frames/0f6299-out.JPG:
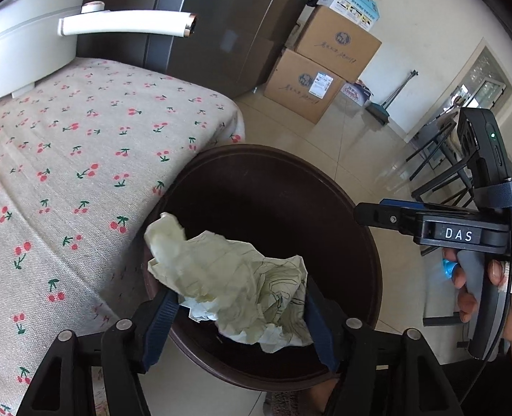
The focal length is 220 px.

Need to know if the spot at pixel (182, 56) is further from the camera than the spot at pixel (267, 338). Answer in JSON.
{"result": true}

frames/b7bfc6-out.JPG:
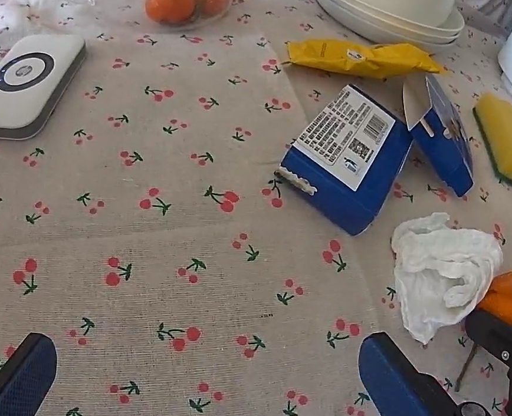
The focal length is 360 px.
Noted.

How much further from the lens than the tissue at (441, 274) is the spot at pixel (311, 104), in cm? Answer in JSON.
{"result_cm": 7.0}

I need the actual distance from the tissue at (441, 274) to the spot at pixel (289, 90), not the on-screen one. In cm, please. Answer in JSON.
{"result_cm": 15.7}

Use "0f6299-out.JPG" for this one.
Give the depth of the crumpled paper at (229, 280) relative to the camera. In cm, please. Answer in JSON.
{"result_cm": 9.9}

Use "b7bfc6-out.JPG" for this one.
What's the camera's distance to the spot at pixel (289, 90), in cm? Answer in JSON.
{"result_cm": 24.7}

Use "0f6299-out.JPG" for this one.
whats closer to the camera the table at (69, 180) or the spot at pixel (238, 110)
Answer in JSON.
{"result": "table at (69, 180)"}

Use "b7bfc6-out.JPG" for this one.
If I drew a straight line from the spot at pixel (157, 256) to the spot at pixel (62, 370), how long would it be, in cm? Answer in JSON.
{"result_cm": 6.9}

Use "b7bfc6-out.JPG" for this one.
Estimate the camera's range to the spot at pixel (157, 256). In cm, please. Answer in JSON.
{"result_cm": 16.5}

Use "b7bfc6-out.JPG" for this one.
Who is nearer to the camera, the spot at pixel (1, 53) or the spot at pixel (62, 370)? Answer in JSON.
{"result": "spot at pixel (62, 370)"}

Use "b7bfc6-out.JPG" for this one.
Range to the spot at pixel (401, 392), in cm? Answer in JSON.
{"result_cm": 7.8}

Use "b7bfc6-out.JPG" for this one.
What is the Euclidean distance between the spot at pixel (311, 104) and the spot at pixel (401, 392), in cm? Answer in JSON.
{"result_cm": 20.5}

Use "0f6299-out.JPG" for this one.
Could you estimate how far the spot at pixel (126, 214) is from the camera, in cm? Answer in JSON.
{"result_cm": 11.9}

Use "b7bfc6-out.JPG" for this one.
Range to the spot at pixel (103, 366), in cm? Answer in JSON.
{"result_cm": 13.3}

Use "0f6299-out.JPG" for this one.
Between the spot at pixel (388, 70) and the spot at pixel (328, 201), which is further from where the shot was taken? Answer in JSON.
{"result": "spot at pixel (388, 70)"}

